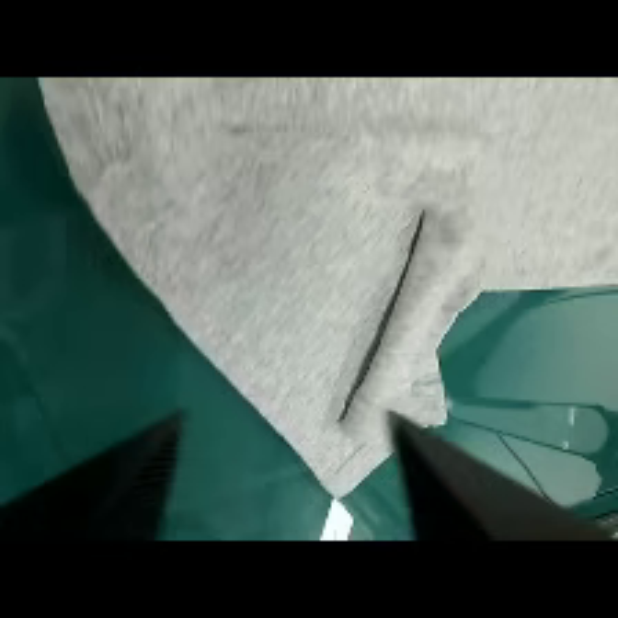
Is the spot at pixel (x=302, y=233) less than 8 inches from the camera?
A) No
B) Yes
A
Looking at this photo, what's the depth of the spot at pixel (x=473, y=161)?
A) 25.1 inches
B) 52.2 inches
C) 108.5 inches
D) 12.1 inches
D
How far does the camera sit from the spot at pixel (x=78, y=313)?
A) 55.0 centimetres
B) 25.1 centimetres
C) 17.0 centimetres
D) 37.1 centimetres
B
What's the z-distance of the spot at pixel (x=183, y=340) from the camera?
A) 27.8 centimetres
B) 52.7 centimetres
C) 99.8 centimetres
A
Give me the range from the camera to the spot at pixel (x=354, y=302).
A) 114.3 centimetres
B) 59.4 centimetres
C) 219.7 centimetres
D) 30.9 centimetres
D
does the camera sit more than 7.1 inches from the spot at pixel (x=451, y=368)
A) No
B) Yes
B
